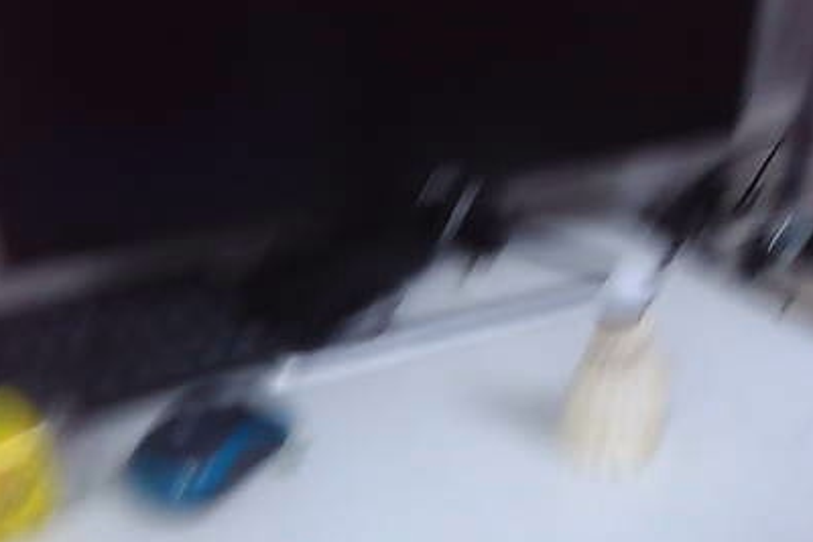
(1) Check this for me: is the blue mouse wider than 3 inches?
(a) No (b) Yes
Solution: a
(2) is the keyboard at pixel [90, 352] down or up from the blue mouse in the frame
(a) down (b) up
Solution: b
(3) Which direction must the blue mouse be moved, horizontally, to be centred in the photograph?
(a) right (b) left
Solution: a
